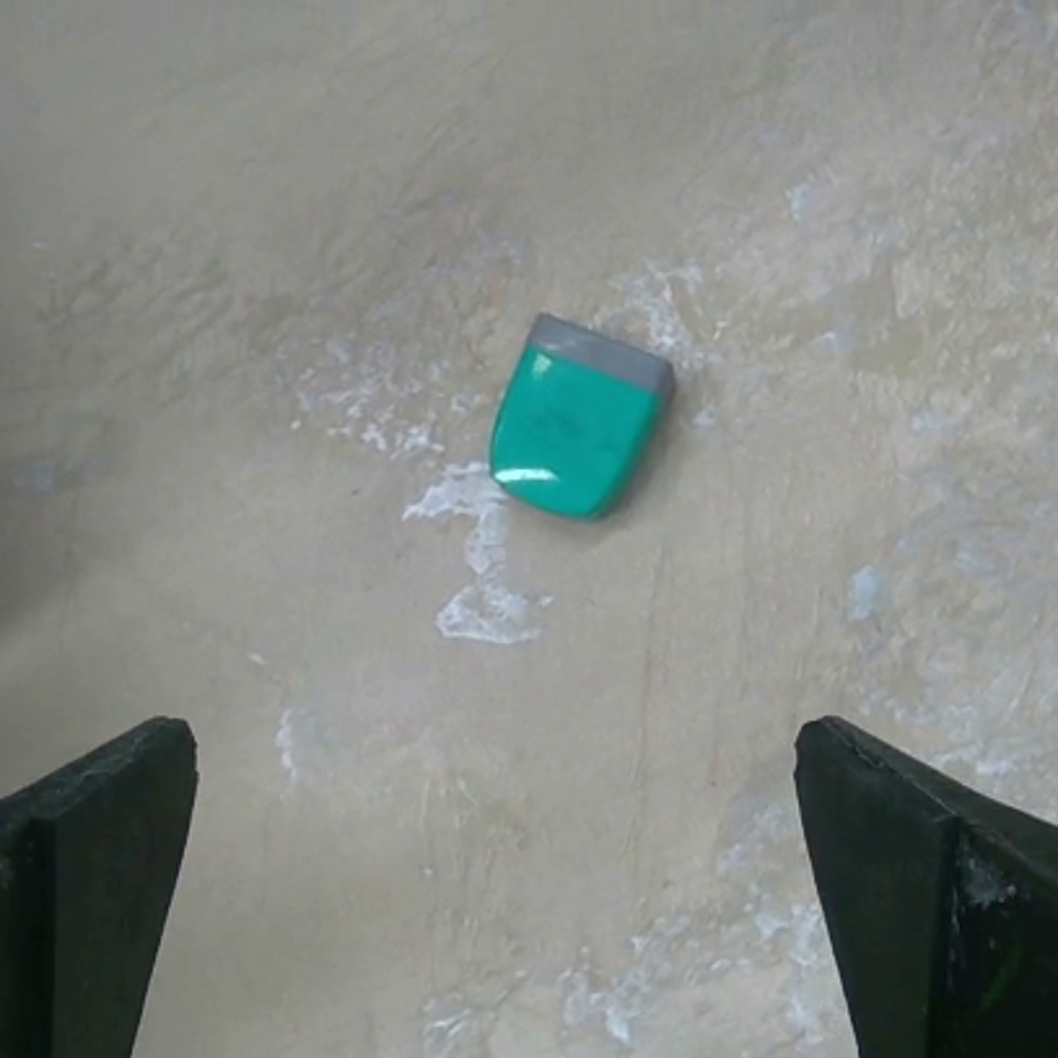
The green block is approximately 42 mm in width.
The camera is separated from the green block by 292 mm.
